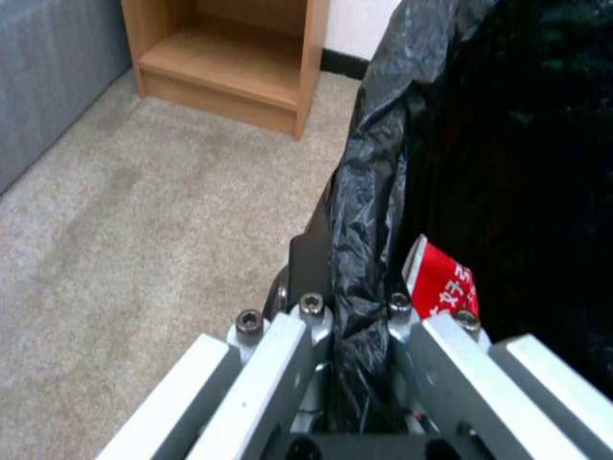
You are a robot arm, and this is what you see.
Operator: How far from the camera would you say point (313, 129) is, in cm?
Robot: 74.6 cm
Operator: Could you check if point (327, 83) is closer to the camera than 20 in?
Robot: no
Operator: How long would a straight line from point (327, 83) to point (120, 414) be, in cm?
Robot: 76.4 cm
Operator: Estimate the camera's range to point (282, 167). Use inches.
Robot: 25.6 in
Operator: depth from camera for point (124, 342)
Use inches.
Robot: 16.0 in
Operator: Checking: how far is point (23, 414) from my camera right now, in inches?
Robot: 13.7 in
